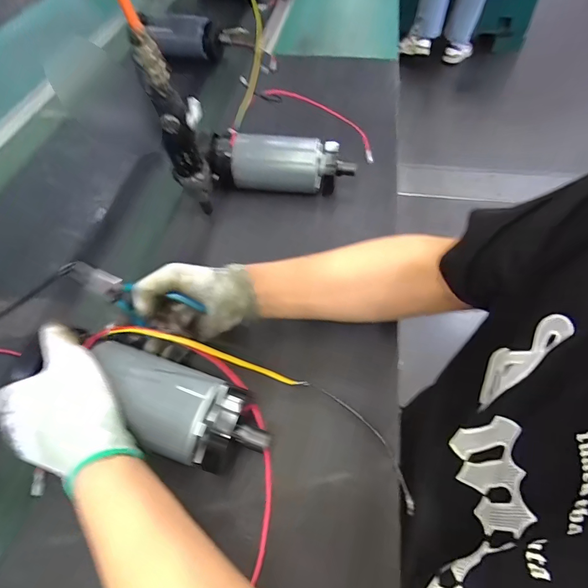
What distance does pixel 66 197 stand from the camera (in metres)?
0.66

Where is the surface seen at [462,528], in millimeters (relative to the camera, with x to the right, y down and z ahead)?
(122, 170, 278)

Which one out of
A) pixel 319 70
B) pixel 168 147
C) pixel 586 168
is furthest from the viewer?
pixel 586 168

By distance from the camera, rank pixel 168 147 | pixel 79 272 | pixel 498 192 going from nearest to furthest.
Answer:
pixel 79 272, pixel 168 147, pixel 498 192

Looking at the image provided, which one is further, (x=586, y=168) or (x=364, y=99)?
(x=586, y=168)

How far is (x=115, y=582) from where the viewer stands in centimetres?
23.2

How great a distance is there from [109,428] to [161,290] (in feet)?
0.45

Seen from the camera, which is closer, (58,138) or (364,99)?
(58,138)

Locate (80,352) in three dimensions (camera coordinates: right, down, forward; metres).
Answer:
(-0.186, 0.051, 0.334)

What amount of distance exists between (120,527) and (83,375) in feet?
0.42

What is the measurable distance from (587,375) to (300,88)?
3.009 feet

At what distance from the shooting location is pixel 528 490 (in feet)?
0.74

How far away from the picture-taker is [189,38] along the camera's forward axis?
89.0 centimetres

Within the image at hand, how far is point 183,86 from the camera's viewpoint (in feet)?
3.05

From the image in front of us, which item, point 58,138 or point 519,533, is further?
point 58,138

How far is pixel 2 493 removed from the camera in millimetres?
366

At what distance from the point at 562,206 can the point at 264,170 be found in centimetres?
41.2

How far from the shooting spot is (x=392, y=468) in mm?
375

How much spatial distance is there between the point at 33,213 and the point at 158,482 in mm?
572

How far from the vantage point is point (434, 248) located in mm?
395

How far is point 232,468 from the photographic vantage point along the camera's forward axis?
1.257ft

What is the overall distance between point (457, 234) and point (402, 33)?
0.94 m

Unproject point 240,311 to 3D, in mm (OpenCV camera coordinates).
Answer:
(-58, 19, 417)
